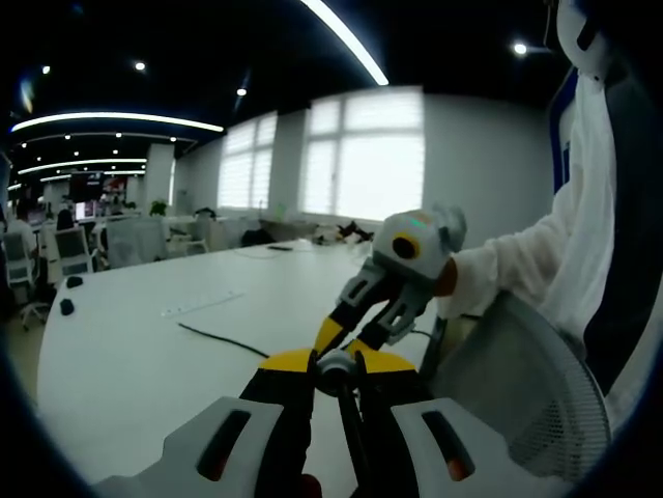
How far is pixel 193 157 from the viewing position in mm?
4452

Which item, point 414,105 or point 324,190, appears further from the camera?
point 324,190

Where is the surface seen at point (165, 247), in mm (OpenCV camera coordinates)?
(-1120, -20, 1141)

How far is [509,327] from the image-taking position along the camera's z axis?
0.20 meters

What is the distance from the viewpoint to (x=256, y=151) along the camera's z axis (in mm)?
3383

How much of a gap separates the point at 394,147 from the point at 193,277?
243.5 cm

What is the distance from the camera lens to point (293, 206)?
3.15 m

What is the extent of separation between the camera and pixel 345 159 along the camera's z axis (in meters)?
2.67

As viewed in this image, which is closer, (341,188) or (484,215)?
(484,215)

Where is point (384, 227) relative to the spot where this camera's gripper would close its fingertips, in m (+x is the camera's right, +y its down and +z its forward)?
(0.044, -0.080, 0.085)

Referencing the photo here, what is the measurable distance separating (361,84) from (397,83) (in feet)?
1.67

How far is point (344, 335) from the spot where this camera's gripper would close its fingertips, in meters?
0.09

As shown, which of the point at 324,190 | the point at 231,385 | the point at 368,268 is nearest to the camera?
the point at 368,268

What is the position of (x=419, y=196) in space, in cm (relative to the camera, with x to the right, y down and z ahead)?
(96.2, -61.0, 231.3)

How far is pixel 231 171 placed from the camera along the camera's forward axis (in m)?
3.76

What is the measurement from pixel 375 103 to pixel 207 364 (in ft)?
9.85

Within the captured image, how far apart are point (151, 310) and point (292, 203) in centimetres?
283.2

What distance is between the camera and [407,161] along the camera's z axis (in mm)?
2300

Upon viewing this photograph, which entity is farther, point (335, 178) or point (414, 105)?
point (335, 178)

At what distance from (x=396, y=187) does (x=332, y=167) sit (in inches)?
35.80

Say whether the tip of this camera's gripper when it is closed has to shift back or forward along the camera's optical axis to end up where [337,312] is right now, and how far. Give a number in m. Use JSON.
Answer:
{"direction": "forward", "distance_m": 0.090}

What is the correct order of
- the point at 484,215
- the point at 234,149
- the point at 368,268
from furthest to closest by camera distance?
the point at 234,149, the point at 484,215, the point at 368,268

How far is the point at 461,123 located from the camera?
6.111 ft

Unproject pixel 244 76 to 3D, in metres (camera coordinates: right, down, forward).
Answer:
(-1.320, -2.575, 2.286)

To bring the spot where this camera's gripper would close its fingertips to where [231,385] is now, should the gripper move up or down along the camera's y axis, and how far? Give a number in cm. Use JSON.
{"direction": "down", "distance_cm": 17.8}

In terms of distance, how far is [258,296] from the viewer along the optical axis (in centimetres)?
69.5

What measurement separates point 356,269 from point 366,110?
2.31 metres
